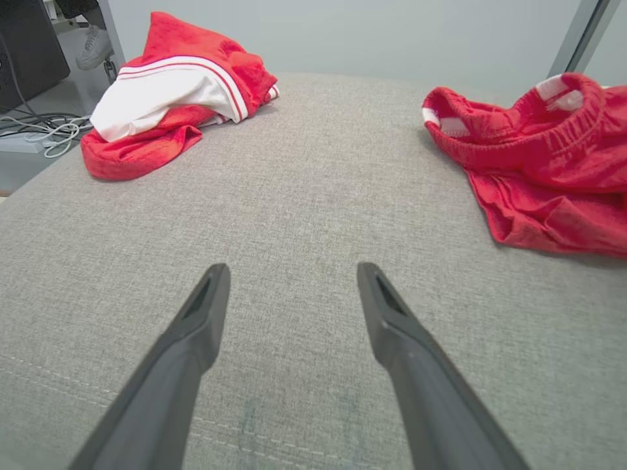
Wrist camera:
Please compute the straight-line distance between the surface at x=10, y=136 and the surface at x=384, y=256. Give it in millimetres. A rough figure will do. Leave out the unit.
1435
Compared with the surface at x=449, y=265, is the surface at x=249, y=155 closer to the camera? (Y/N)
N
I wonder if the surface at x=257, y=328 is further away from the camera than the surface at x=66, y=71. (Y/N)
N
the depth at the surface at x=384, y=256? Give it in millimetres. A rough figure will do. Leave out the unit.
192
